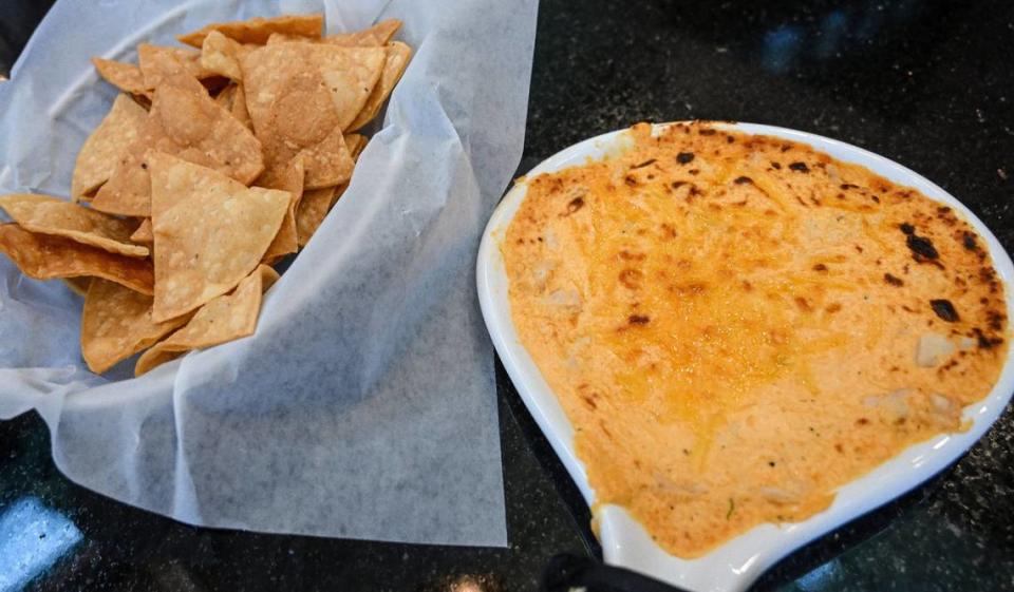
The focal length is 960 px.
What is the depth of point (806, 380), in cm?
27.7
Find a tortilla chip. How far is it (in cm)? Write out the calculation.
Pixel: (185, 140)
Edge pixels: (92, 202), (233, 117)
Size in pixels = √((233 − 92)² + (202 − 117)²) = 165 px
True size ≈ 6.0 cm
Distance from the camera = focal length × true size / size in pixels = 960 × 6.0 / 165 = 34.9 cm
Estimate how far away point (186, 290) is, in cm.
31.3
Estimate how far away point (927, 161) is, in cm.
36.5
